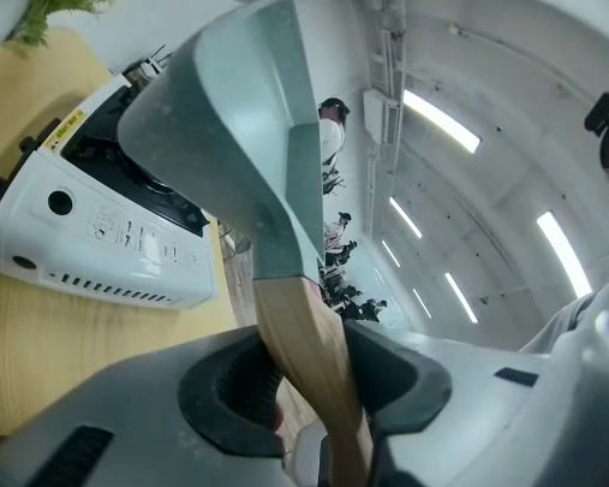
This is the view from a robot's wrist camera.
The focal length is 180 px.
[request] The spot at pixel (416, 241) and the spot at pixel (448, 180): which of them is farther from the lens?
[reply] spot at pixel (416, 241)
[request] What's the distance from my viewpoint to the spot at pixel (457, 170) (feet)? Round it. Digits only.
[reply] 8
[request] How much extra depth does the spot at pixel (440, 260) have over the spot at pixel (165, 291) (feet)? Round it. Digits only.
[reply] 14
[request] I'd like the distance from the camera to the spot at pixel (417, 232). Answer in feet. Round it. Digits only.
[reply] 12
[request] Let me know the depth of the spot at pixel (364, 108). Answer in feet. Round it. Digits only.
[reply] 9
